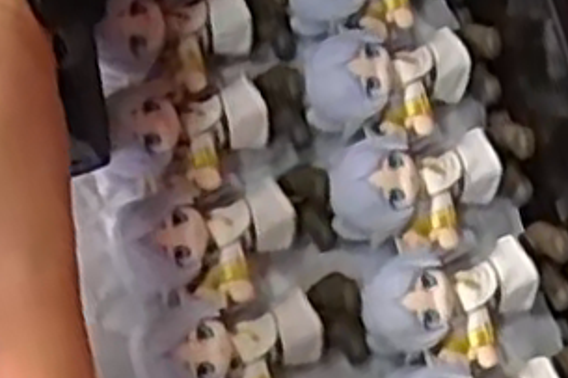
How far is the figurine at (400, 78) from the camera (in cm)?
35.1
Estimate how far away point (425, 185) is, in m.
0.329
